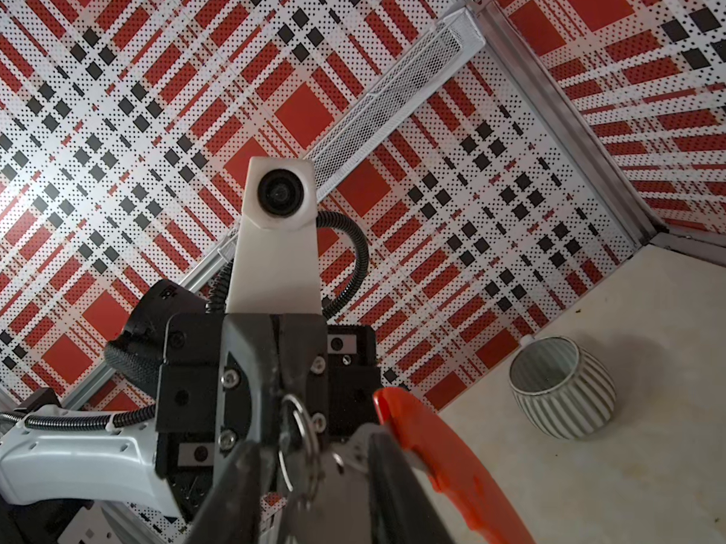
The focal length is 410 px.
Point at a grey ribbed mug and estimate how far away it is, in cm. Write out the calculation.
Position in the image: (562, 385)
Opposite edges: (530, 420), (588, 353)
Span in the image = sqrt((588 - 530)**2 + (420 - 353)**2) = 89 px
Actual span ~ 9.5 cm
Depth = focal length * actual span / span in the image = 410 * 9.5 / 89 = 43.8 cm
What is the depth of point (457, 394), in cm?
73.1
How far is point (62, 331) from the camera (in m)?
0.735
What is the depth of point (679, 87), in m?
0.434
